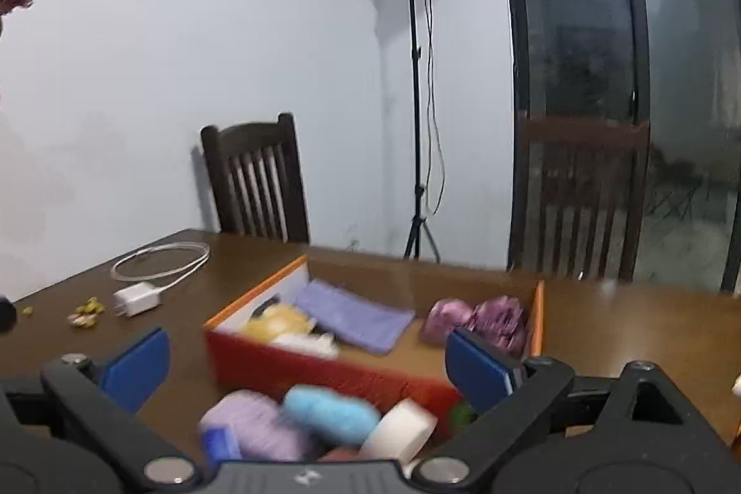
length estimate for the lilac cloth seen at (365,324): 13.8cm
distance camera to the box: 51.2cm
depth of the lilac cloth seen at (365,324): 56.0cm
